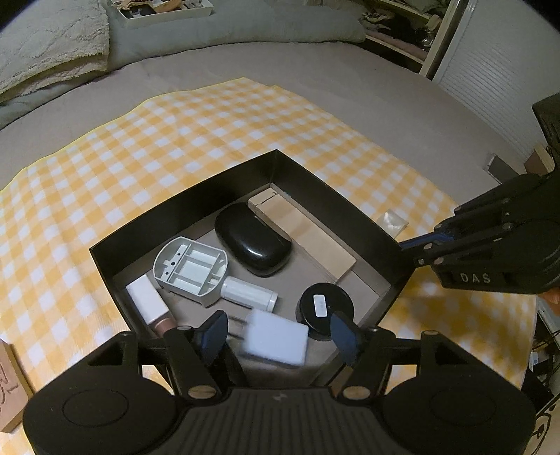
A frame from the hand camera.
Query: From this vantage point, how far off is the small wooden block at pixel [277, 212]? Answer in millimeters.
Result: 268 millimeters
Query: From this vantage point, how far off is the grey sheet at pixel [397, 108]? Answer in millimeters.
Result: 601 millimeters
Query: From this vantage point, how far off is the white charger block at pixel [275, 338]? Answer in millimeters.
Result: 189 millimeters
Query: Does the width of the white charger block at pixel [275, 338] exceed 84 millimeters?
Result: nope
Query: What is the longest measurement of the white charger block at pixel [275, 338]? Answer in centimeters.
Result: 4.9 centimeters
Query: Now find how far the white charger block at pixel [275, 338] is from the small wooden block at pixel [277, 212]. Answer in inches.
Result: 5.2 inches
